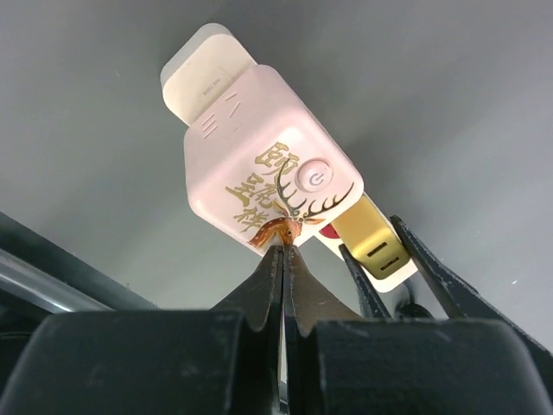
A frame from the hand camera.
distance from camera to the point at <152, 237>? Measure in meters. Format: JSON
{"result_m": 0.233}
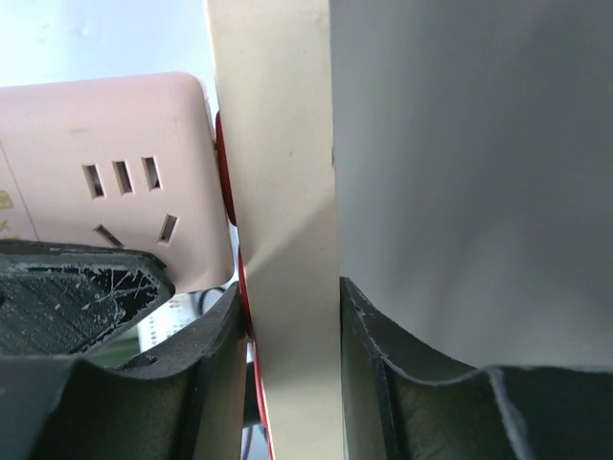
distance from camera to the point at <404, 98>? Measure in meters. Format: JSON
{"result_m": 0.199}
